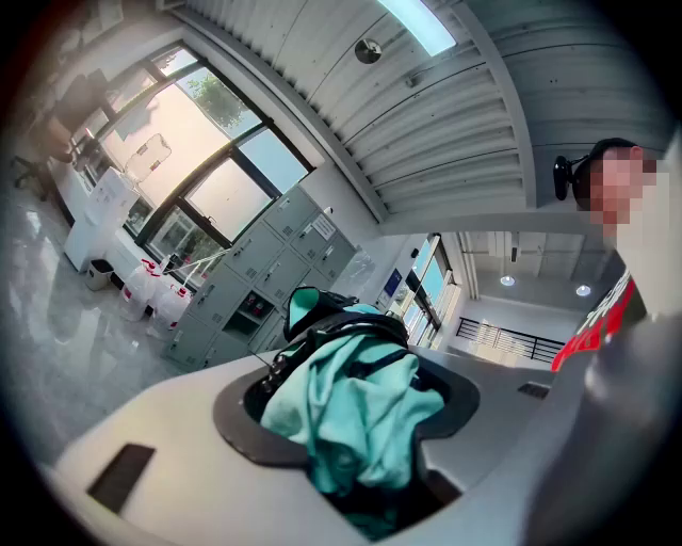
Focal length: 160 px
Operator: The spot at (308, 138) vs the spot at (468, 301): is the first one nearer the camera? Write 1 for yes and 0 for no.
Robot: 1
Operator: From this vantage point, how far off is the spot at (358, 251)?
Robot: 188cm
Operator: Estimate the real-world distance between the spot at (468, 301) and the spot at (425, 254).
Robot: 382cm
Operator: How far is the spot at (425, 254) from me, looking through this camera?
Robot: 398cm
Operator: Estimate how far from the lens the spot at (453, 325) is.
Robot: 532cm
